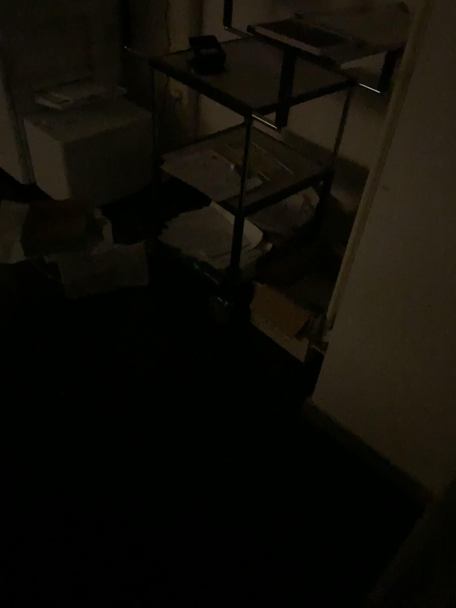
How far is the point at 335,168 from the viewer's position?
2170 millimetres

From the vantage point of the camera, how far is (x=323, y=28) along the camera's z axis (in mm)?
1382

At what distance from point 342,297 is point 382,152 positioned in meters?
0.42

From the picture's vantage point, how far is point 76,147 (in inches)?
92.4

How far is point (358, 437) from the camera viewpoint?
1.66 m

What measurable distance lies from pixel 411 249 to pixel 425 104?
1.07 ft

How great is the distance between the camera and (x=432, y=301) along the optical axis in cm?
120

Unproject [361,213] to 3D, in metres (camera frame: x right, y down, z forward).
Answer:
(0.35, -0.22, 1.31)

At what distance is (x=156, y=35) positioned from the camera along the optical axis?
2572 millimetres

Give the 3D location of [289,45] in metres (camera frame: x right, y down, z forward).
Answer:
(0.15, -0.61, 1.23)

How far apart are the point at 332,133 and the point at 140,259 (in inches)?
39.7

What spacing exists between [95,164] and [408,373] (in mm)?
1779

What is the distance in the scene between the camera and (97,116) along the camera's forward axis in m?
2.49

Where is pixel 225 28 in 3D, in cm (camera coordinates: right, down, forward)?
(-1, -122, 230)

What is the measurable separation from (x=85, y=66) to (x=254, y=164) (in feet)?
4.04

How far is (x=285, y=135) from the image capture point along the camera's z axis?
212cm

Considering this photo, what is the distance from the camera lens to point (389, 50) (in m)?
1.33
